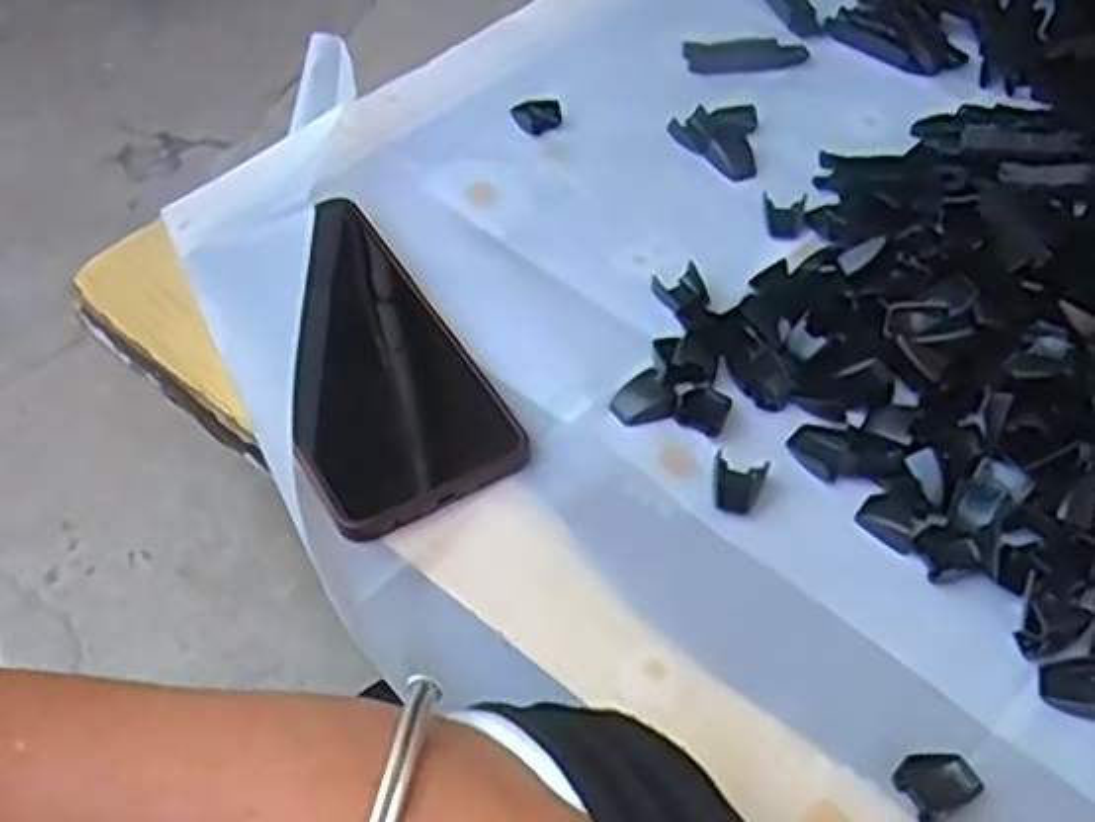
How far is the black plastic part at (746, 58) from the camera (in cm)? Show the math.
Edge pixels: (684, 59), (808, 52)
True size ≈ 6.5 cm
Size in pixels = √((808 − 684)² + (59 − 52)²) = 124 px
Focal length ≈ 1170 px
Depth = focal length × true size ÷ size in pixels = 1170 × 6.5 ÷ 124 = 61.3 cm
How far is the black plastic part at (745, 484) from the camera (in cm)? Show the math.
Edge pixels: (720, 449), (746, 514)
True size ≈ 2.6 cm
Size in pixels = √((746 − 720)² + (514 − 449)²) = 70 px
Depth = focal length × true size ÷ size in pixels = 1170 × 2.6 ÷ 70 = 43.5 cm
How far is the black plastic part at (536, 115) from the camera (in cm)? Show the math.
Edge pixels: (511, 116), (562, 116)
True size ≈ 2.5 cm
Size in pixels = 562 − 511 = 51 px
Depth = focal length × true size ÷ size in pixels = 1170 × 2.5 ÷ 51 = 57.4 cm
